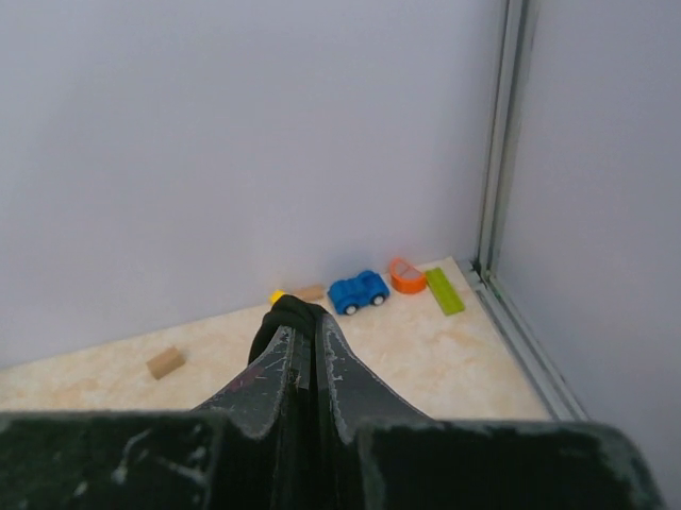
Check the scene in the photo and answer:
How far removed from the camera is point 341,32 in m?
0.536

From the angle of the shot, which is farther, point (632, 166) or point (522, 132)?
point (522, 132)

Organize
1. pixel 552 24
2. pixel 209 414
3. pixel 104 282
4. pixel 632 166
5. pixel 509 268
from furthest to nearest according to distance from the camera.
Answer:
pixel 509 268, pixel 104 282, pixel 552 24, pixel 632 166, pixel 209 414

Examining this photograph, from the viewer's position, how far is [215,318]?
79.5 centimetres

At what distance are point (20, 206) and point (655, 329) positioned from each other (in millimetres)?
755

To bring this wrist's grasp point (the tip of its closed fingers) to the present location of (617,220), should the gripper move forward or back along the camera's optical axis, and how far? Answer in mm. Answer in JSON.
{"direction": "forward", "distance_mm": 329}

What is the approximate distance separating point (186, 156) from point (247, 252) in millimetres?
187

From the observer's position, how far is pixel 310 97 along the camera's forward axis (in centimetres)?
58.0

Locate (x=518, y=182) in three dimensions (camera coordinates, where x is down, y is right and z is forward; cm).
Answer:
(-10.4, 25.4, 66.6)

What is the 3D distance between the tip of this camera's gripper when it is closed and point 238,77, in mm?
472

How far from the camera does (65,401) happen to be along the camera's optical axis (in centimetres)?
70.5

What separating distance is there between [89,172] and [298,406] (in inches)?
23.58

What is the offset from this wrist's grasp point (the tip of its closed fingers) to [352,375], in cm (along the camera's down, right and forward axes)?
(0.3, 1.2, -5.6)

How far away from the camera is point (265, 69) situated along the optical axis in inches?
21.44

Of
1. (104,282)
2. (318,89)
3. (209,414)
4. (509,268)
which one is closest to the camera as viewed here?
(209,414)

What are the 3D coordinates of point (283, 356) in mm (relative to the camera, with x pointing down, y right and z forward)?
(23, -13, 102)

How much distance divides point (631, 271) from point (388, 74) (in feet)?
1.170

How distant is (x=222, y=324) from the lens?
782 mm

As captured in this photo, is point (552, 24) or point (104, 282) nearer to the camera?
point (552, 24)

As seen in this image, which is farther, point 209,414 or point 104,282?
point 104,282

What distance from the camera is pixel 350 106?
60.0cm

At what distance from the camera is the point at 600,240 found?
20.11 inches

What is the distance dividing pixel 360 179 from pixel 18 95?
0.435 m

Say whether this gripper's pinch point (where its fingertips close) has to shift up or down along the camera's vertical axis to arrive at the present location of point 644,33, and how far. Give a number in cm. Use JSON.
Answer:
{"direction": "up", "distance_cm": 20.6}

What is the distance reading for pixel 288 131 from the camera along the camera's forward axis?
23.78 inches

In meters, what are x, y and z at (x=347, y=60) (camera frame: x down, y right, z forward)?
(-0.237, 0.008, 0.559)

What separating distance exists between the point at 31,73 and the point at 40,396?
50.5cm
